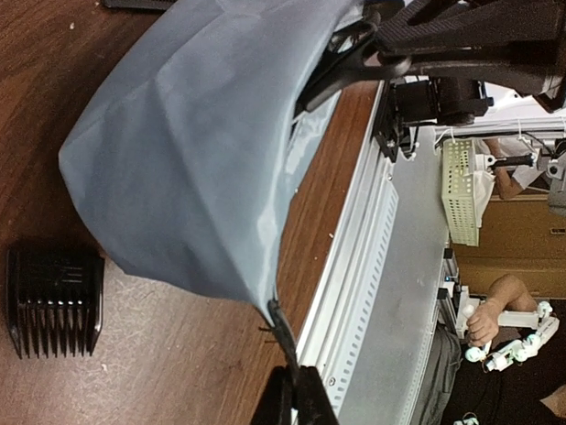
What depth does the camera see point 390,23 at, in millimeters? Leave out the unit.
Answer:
108
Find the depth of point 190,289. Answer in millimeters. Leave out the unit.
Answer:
95
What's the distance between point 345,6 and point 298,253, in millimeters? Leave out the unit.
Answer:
195
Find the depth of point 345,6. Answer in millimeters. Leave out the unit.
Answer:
113
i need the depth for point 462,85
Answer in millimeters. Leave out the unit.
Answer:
337
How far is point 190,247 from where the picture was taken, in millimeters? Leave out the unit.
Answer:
87
